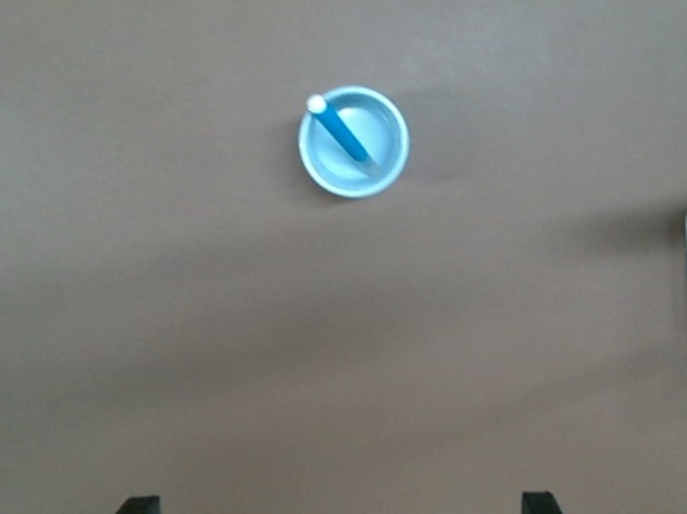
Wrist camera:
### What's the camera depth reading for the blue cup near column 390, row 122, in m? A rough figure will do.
0.55

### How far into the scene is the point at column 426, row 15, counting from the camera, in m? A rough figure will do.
0.58

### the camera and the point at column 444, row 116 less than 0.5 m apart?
No

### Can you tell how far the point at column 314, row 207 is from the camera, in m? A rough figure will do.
0.62

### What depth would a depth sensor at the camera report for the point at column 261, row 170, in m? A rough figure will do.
0.62

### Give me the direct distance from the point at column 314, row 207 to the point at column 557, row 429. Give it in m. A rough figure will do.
0.36

